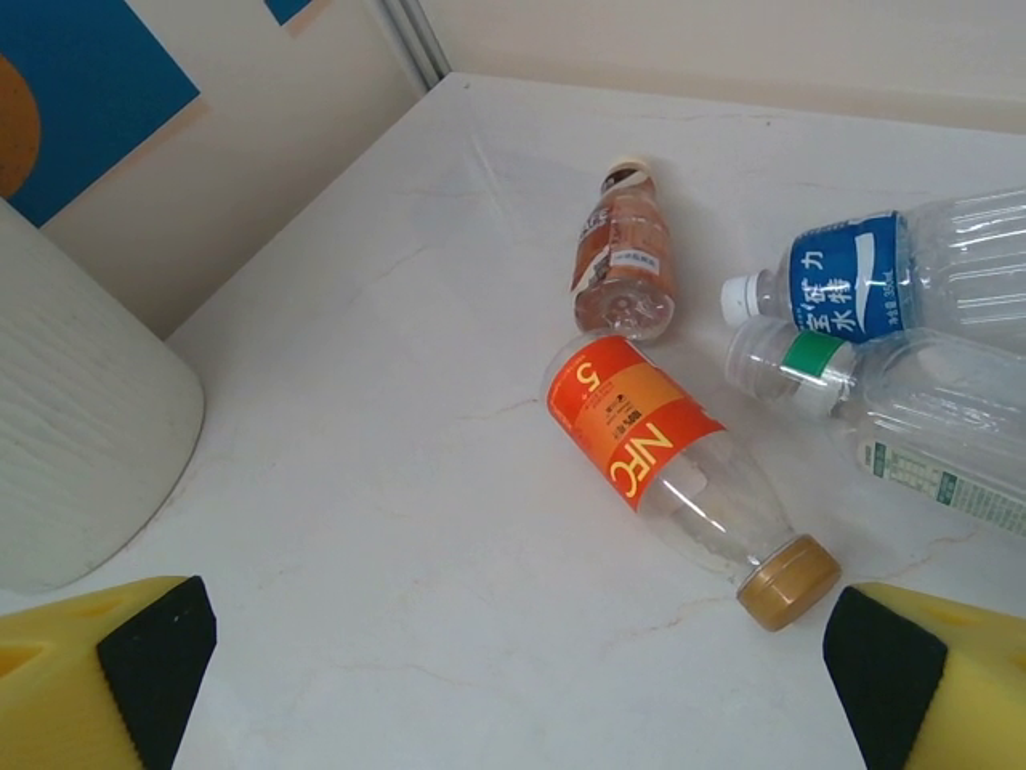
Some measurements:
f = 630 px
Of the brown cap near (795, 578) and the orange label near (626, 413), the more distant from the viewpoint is the orange label.
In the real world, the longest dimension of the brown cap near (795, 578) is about 0.040 m.
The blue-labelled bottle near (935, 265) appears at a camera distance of 0.277 m.
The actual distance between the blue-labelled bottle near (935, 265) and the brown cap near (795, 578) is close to 0.153 m.
